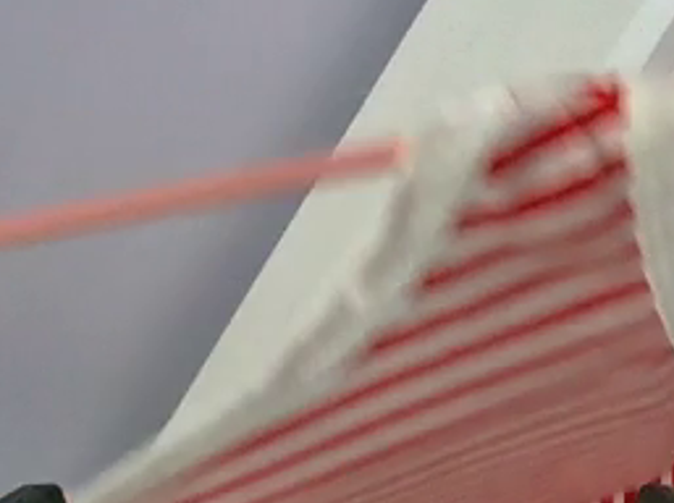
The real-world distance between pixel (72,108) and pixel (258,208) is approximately 6.6 inches.
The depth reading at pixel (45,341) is 31.0 inches.
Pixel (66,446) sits 32.4 inches from the camera.
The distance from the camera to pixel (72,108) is 29.3 inches.
